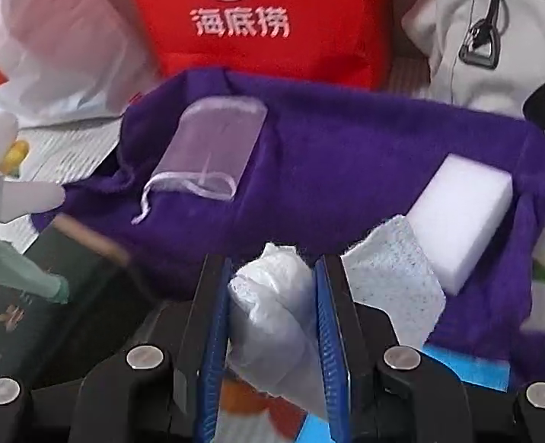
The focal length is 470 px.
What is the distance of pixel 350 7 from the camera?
0.335m

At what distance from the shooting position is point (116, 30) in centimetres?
43.7

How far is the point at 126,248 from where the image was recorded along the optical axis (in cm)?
28.8

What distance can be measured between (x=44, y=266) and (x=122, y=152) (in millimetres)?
139

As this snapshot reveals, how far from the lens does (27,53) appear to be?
15.05 inches

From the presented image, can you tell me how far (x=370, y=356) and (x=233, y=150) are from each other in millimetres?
326

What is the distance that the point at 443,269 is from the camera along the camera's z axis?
256 mm

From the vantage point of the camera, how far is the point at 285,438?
0.838ft

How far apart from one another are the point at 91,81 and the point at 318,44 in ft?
0.775

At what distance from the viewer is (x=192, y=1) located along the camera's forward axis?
38.2cm

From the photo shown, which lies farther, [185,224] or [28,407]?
[185,224]

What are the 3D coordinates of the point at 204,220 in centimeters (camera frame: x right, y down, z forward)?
(-5.3, 0.0, 36.3)

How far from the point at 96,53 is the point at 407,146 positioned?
12.44 inches

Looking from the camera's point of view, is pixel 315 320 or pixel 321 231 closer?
pixel 315 320

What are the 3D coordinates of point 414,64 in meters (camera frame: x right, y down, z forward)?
(0.148, -0.159, 0.450)

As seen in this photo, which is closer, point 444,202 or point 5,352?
point 5,352

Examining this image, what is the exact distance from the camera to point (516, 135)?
0.320m
